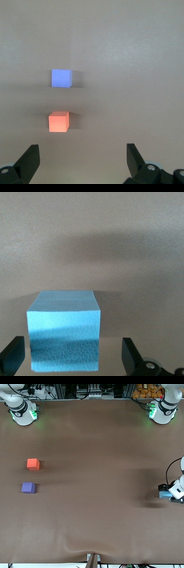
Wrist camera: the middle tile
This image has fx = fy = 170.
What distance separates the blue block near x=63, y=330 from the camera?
Its depth is about 0.134 meters.
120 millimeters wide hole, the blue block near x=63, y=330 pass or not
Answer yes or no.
Yes.
